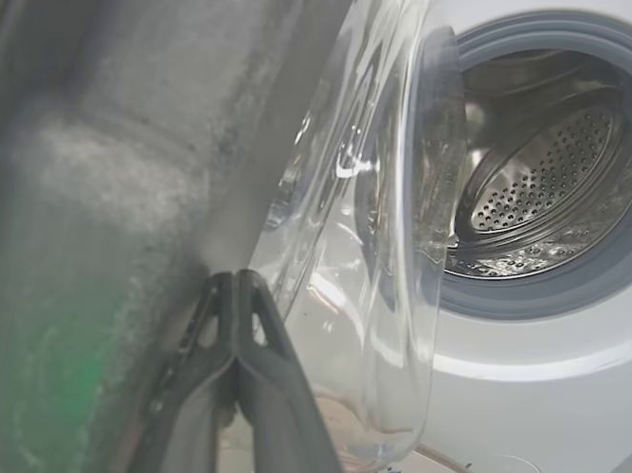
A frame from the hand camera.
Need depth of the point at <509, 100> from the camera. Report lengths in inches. 33.5 in
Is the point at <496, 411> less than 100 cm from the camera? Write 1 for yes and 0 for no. 1
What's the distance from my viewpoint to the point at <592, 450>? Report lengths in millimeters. 642 mm
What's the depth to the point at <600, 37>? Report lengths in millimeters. 464 mm
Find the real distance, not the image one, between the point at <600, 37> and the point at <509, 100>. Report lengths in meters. 0.395 m
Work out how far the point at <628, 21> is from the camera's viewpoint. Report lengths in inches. 17.9 in
